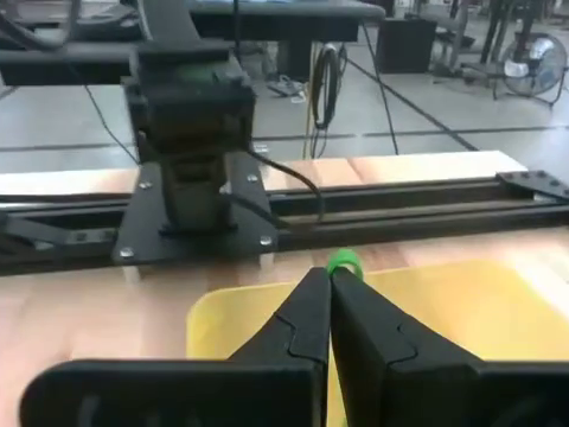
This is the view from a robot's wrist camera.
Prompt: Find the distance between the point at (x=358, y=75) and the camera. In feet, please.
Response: 13.3 ft

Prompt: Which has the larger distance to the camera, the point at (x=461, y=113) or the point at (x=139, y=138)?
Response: The point at (x=461, y=113)

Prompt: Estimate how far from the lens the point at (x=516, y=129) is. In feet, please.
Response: 10.0 ft

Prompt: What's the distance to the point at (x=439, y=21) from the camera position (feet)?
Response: 13.6 ft

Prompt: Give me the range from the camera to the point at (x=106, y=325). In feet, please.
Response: 0.9 ft

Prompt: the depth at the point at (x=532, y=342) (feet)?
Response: 0.7 ft

